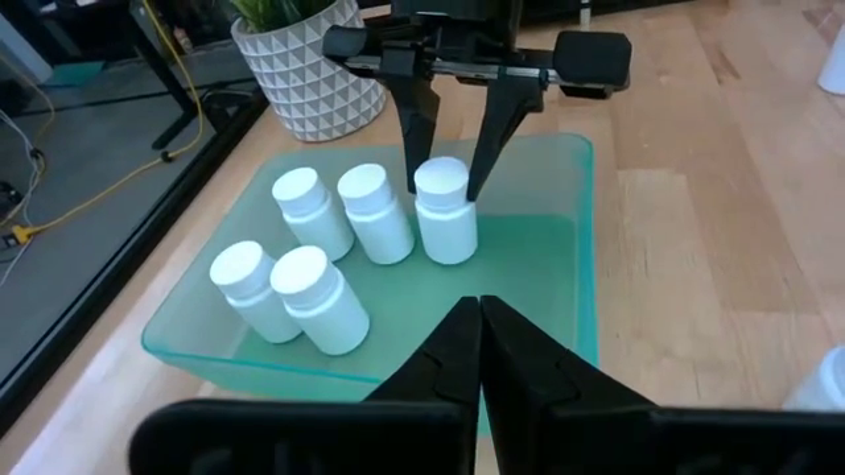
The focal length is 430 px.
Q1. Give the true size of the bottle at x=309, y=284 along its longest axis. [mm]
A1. About 76 mm.

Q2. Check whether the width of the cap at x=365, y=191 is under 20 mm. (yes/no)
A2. No.

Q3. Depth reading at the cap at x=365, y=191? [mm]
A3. About 284 mm.

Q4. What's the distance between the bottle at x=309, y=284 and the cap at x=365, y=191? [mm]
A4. About 76 mm.

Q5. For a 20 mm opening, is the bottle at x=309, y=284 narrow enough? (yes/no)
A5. No.

